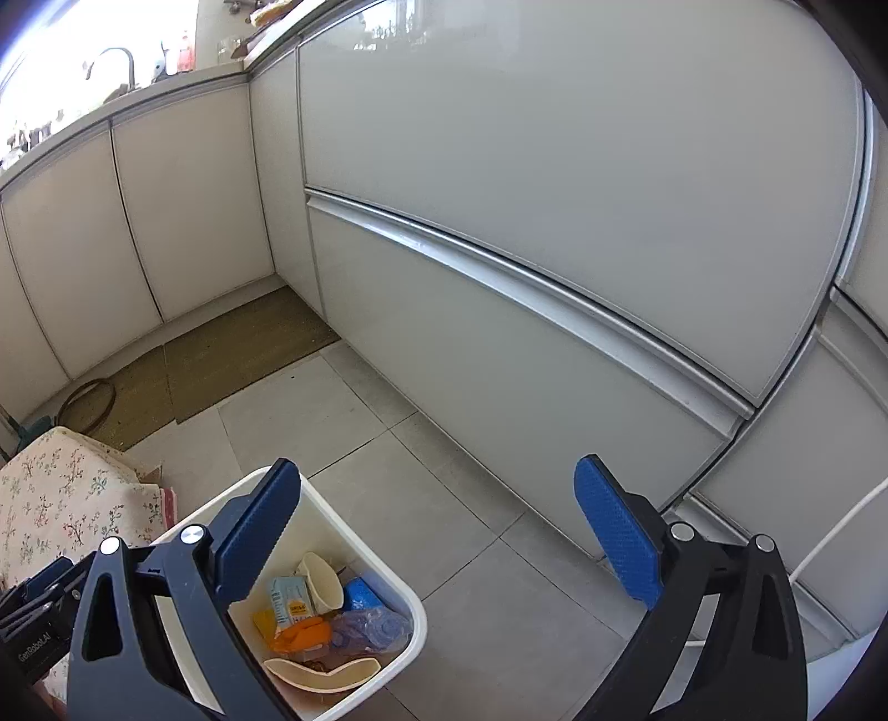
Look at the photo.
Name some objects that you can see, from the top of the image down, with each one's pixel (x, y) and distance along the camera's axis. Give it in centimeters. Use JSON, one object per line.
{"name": "brown floor mat", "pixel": [239, 347], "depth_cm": 83.4}
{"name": "white plastic bin", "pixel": [314, 526], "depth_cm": 35.6}
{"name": "blue package", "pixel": [358, 595], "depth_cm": 38.2}
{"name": "clear plastic bottle", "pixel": [378, 630], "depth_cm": 31.5}
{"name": "orange plastic wrapper", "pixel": [311, 632], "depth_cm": 30.0}

